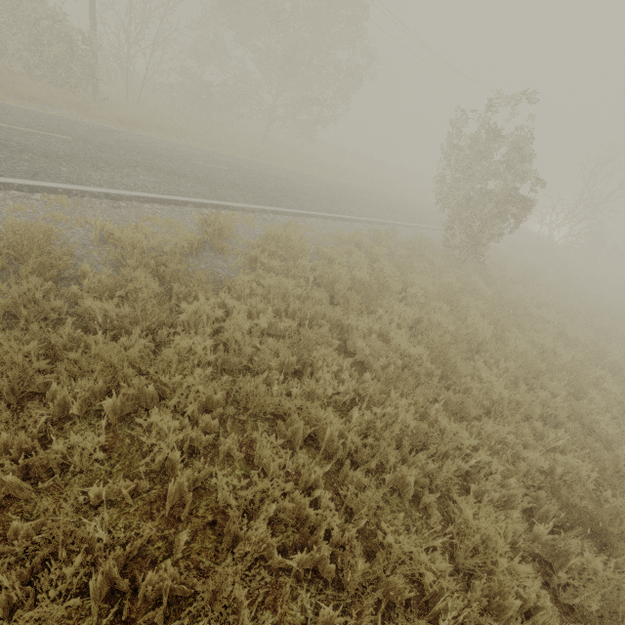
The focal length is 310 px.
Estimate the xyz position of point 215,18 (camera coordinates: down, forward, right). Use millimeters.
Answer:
(-18432, 19562, -6083)

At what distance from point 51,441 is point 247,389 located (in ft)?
6.03

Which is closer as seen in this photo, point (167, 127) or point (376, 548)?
point (376, 548)

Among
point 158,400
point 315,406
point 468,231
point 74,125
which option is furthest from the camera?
point 468,231

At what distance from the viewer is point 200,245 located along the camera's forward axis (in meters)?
6.41

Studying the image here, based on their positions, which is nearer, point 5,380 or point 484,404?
point 5,380

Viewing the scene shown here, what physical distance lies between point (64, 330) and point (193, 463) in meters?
2.15

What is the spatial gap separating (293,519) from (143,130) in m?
17.3

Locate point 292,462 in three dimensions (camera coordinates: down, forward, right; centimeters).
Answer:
(167, 348, -22)

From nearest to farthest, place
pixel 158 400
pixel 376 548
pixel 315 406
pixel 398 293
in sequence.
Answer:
pixel 376 548, pixel 158 400, pixel 315 406, pixel 398 293

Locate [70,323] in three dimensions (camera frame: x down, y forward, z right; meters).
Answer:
(0.13, 3.65, -2.82)

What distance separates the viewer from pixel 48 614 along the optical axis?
1.72 metres

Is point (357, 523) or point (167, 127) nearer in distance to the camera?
point (357, 523)

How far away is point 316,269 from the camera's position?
7555mm

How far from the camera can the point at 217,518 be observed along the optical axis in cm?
280

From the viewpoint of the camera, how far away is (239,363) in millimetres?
4355

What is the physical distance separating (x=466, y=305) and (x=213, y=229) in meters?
6.95

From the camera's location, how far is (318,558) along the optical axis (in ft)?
8.66

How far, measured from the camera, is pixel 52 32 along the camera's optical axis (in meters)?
13.2

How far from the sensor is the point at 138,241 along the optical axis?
4914 mm

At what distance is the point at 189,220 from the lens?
7617 millimetres

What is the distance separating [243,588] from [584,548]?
3810mm

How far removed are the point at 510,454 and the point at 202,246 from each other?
660 cm
